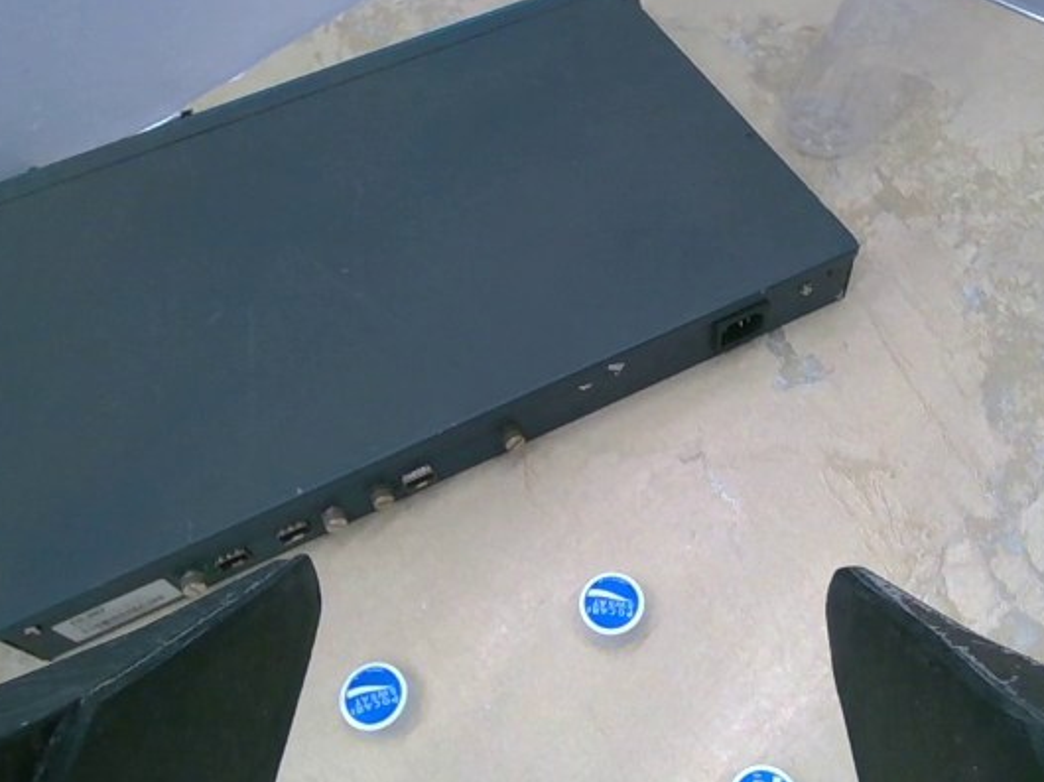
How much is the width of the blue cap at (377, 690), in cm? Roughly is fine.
3 centimetres or so.

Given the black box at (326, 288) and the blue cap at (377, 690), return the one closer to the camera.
That would be the blue cap.

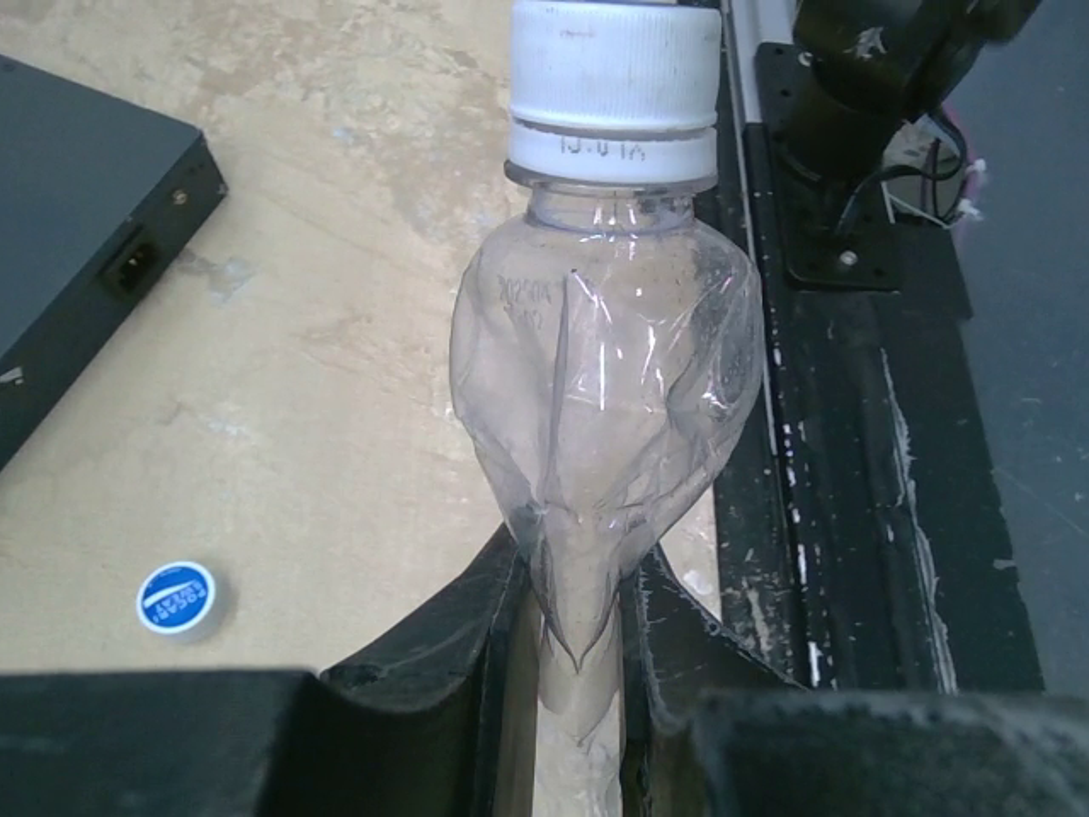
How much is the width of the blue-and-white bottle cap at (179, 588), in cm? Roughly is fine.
3 centimetres or so.

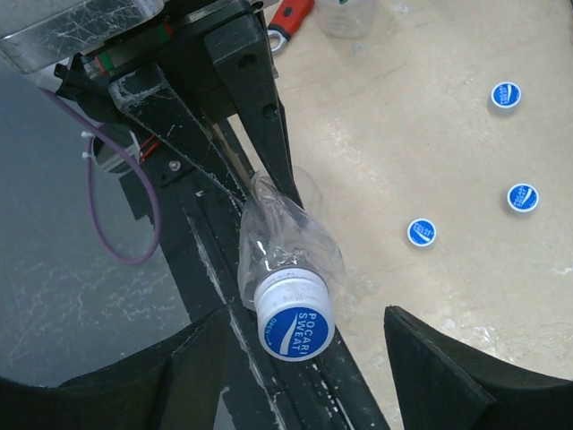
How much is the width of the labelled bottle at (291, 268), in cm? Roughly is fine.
5 centimetres or so.

